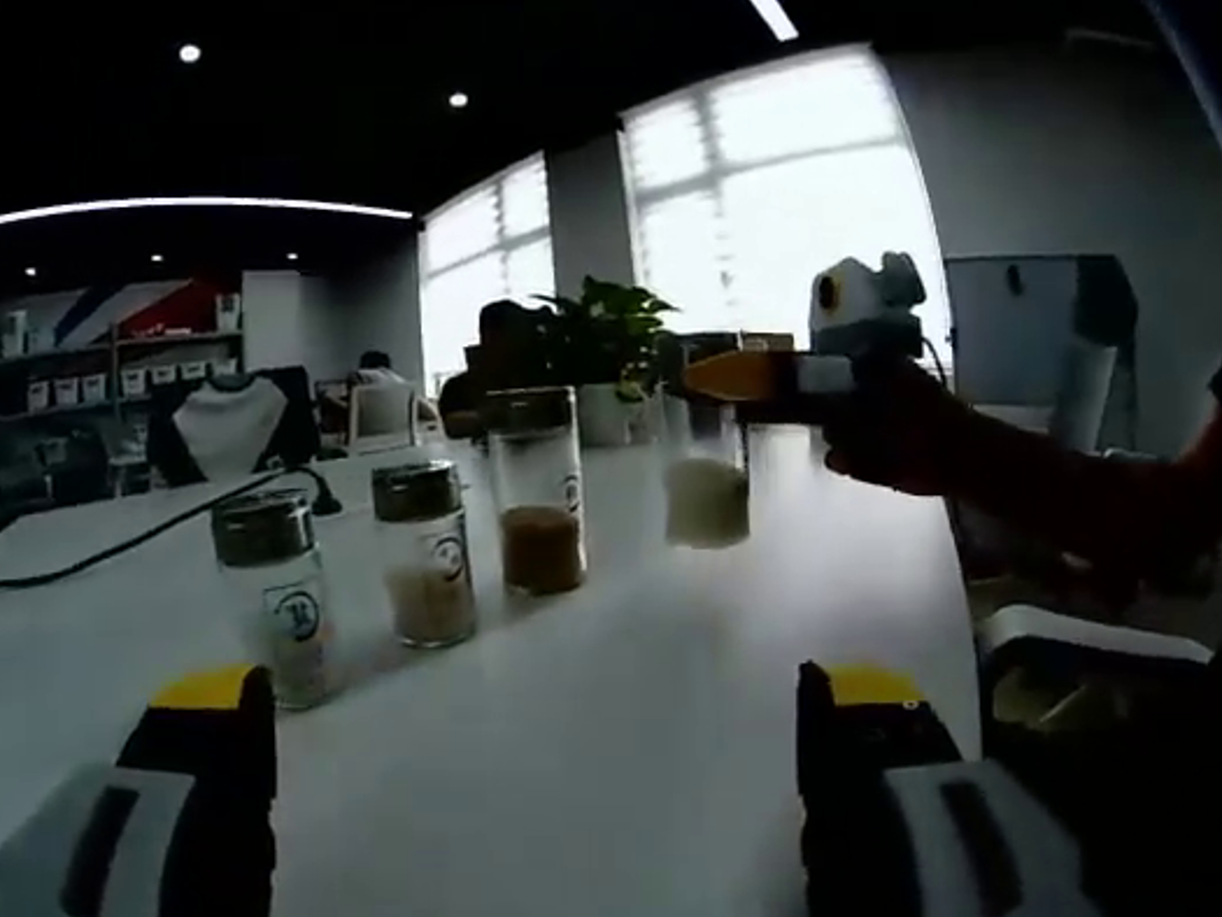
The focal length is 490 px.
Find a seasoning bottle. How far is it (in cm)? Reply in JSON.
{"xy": [531, 422], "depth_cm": 27.4}
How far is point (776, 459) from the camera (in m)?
0.702
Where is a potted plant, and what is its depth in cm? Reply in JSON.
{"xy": [604, 331], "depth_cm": 98.6}
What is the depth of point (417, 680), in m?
0.196
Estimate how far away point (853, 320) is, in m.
0.249
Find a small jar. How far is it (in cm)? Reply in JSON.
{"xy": [417, 494], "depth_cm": 21.9}
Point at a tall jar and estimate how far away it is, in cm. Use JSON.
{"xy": [701, 441], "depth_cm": 25.4}
